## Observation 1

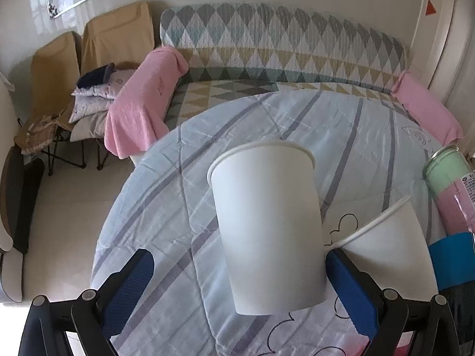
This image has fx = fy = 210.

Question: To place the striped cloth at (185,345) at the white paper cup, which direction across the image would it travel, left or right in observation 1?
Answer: Right.

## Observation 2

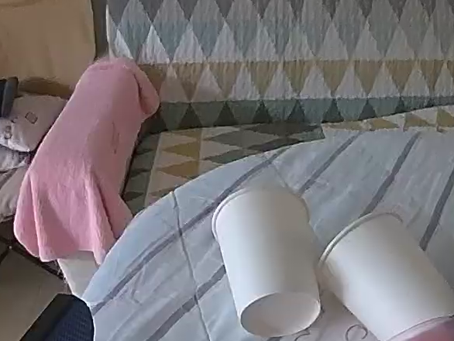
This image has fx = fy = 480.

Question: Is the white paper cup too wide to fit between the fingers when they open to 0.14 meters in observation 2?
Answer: Nope.

